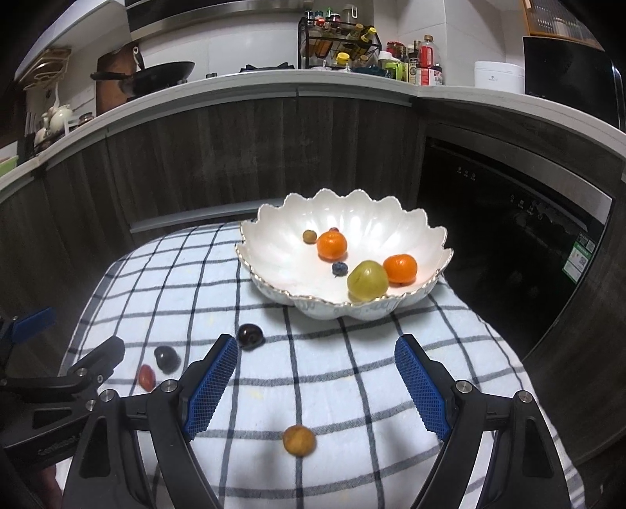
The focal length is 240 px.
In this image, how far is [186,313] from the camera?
0.911 ft

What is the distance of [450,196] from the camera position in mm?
593

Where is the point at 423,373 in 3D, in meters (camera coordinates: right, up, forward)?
(0.041, -0.040, 0.080)

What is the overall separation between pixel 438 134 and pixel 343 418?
0.734 meters

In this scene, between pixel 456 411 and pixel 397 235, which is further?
pixel 397 235

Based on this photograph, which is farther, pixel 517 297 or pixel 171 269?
pixel 517 297

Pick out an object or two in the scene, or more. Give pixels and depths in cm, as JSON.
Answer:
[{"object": "white scalloped bowl", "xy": [273, 266], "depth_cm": 33.3}, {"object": "small brownish fruit", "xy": [309, 235], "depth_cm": 38.9}, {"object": "green fruit", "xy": [367, 280], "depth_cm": 26.2}, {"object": "blueberry", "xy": [339, 268], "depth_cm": 32.3}, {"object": "small brown-orange fruit", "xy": [299, 439], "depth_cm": 14.8}]

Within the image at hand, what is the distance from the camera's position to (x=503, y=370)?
7.53 inches

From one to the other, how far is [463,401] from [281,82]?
2.280 ft

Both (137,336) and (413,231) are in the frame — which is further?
(413,231)

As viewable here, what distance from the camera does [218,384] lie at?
0.084m

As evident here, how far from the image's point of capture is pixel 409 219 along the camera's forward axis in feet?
1.212

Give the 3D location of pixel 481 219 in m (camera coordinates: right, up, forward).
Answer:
(0.415, 0.126, 0.492)

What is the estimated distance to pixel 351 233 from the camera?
1.367ft

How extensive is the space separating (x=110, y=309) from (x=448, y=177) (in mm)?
827

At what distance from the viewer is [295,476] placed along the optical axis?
136mm

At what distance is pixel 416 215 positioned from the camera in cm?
36.1

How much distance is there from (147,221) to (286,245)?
1.899ft
